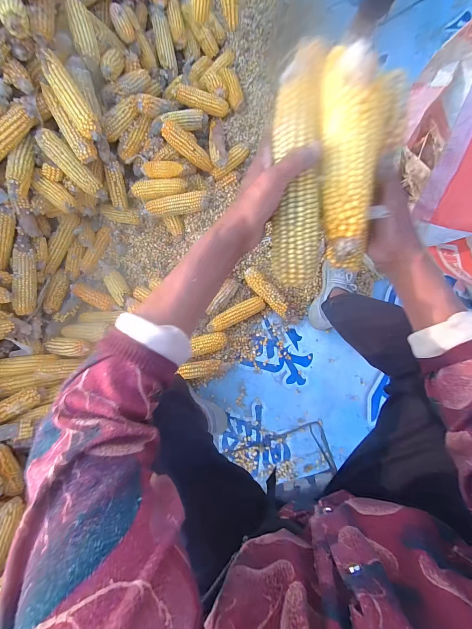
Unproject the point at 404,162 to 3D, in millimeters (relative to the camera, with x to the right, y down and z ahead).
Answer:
(328, -296, 548)

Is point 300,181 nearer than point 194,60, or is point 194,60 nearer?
point 300,181

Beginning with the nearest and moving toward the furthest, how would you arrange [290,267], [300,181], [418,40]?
1. [300,181]
2. [290,267]
3. [418,40]

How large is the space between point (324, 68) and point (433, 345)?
0.988 feet

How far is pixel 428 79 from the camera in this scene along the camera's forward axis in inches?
20.73

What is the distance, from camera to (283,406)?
0.742m

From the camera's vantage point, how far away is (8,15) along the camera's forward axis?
497 millimetres

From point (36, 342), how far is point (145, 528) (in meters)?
0.762

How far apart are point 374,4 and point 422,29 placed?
0.320 meters

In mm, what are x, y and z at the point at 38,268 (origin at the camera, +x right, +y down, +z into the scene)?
(-522, -123, 746)

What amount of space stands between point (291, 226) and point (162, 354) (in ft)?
0.595

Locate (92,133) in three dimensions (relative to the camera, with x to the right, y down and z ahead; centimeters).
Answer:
(-31.0, -39.1, 60.9)

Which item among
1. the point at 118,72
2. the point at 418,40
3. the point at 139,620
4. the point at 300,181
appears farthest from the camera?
the point at 418,40

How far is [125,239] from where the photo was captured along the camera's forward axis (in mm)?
829

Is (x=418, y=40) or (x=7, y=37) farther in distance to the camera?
(x=418, y=40)

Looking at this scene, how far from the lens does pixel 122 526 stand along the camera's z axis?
0.162m

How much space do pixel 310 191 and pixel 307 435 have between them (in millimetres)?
629

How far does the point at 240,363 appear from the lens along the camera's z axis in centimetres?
75.9

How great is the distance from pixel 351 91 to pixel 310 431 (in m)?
0.695

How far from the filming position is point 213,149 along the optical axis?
0.729 metres

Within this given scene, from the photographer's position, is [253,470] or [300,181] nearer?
[300,181]

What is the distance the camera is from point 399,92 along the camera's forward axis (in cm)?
30.0

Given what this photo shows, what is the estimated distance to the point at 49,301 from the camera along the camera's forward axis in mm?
776
